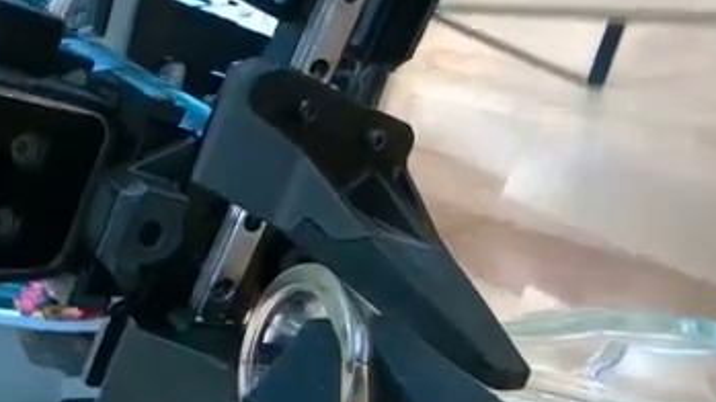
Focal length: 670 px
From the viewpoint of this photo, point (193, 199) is 17 centimetres away.
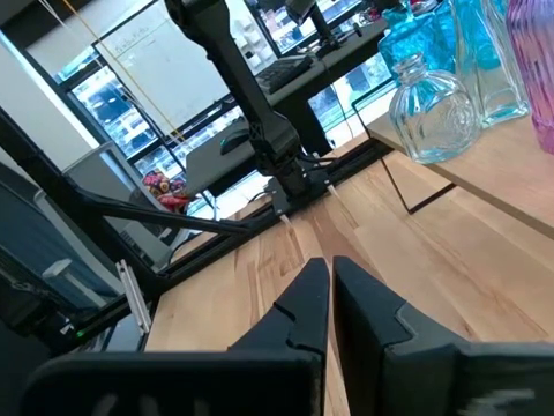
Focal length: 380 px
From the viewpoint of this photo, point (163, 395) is 4 centimetres away.
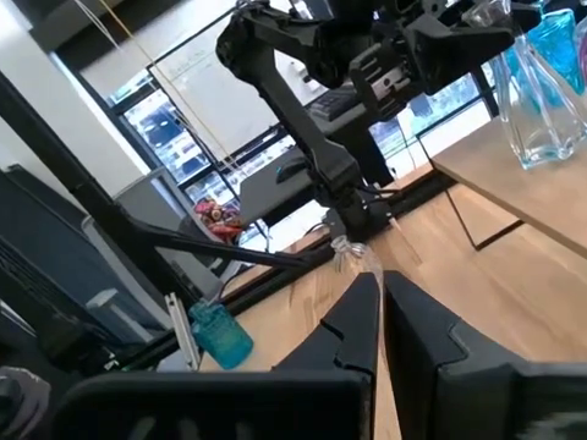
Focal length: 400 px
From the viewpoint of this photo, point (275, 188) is 123 centimetres away.
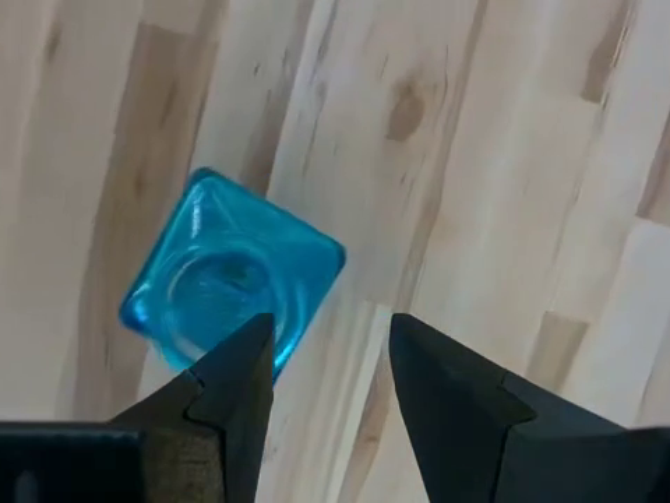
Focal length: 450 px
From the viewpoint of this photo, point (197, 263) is 15 centimetres away.
